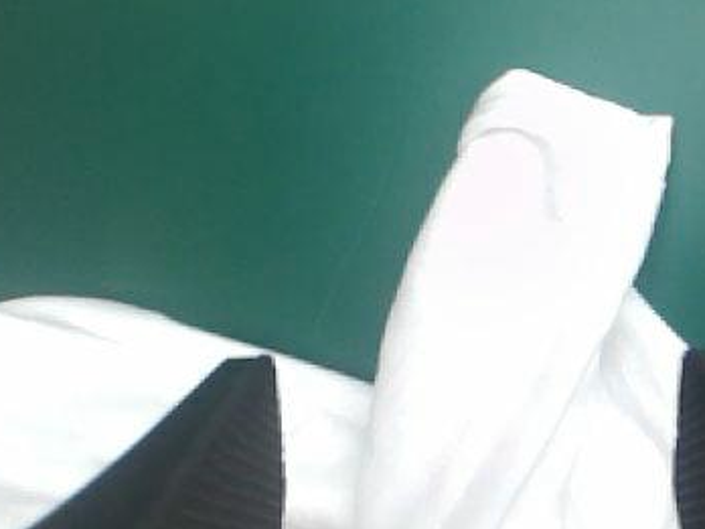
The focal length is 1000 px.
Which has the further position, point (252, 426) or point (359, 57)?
point (359, 57)

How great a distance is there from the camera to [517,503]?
21.7 centimetres

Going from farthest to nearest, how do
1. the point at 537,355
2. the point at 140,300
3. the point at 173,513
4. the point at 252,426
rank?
the point at 140,300, the point at 537,355, the point at 252,426, the point at 173,513

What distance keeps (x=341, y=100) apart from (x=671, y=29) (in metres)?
0.08

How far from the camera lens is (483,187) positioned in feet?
0.73

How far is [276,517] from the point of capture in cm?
12.4

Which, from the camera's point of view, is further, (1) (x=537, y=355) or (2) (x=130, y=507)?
(1) (x=537, y=355)

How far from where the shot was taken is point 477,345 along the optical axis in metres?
0.21

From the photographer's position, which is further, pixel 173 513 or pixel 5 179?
pixel 5 179

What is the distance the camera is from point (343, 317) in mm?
260

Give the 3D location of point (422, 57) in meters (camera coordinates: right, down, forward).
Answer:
(0.017, -0.052, 0.247)

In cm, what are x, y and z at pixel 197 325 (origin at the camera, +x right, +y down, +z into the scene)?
(-4.0, 1.6, 27.3)

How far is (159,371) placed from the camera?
263mm

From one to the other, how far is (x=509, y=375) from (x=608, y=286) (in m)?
0.03

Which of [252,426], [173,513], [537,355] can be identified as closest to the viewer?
[173,513]

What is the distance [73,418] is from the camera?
0.881 ft

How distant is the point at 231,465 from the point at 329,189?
0.16m

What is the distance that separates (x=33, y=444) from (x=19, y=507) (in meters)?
0.02

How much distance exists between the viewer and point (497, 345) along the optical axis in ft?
0.70

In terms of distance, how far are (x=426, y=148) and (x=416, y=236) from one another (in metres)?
0.02

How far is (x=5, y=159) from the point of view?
290 mm

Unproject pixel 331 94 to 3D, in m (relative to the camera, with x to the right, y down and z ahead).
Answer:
(-0.006, -0.044, 0.256)

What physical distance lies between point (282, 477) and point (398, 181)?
13.4cm
